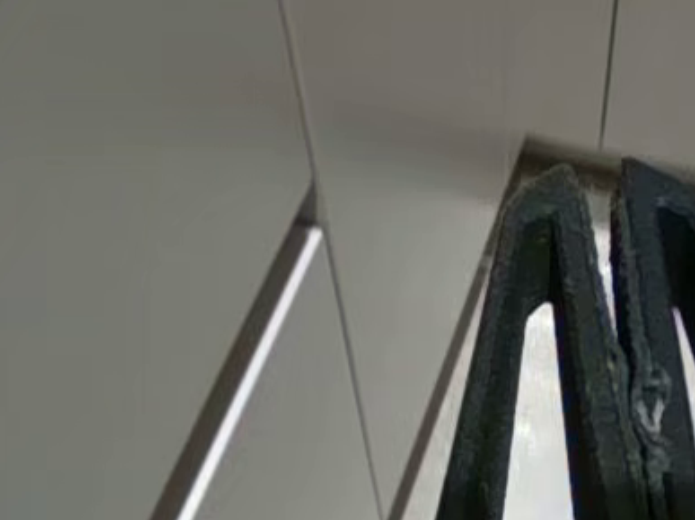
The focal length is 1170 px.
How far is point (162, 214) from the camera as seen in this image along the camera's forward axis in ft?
1.233

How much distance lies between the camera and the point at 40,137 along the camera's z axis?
0.998 feet

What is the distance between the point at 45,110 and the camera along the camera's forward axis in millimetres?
303

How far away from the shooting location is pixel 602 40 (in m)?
0.867

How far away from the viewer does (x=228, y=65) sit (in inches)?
15.67

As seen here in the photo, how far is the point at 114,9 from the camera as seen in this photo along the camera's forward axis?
0.321 meters

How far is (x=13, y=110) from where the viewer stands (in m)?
0.290

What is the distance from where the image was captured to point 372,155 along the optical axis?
57.5cm
